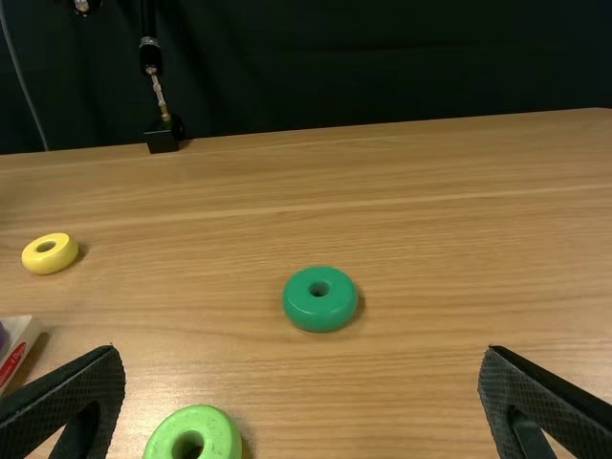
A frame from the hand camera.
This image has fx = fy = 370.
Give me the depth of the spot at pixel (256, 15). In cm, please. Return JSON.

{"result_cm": 61.7}

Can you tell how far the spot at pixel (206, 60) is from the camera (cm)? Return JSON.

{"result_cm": 66.4}

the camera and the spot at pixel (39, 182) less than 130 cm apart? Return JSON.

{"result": true}

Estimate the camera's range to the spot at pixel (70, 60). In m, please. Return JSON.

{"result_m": 0.653}

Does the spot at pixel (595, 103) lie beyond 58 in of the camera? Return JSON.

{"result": false}

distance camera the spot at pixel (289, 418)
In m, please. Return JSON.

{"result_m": 0.227}

